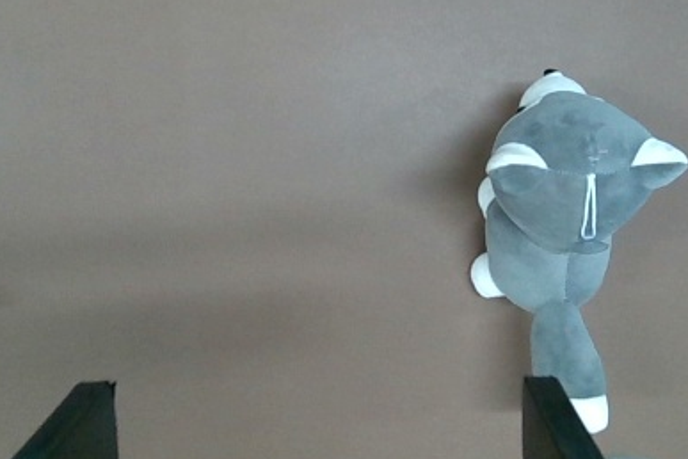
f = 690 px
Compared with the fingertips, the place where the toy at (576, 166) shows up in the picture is higher.
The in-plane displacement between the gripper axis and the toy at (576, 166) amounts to 159 mm right and 4 mm up.
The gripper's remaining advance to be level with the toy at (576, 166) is 309 mm.
